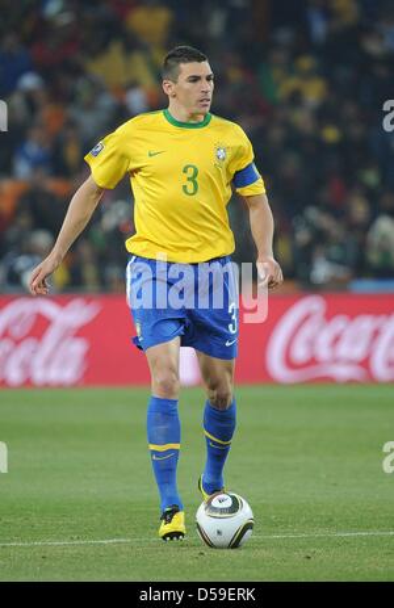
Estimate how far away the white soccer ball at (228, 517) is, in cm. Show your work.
Endpoints: (195, 520), (254, 520)
True span: about 29.1 cm
Span in pixels = 254 - 195 = 59 px
Focal length: about 1490 px
Distance from the camera = focal length * true span / span in pixels = 1490 * 29.1 / 59 = 734.9 cm
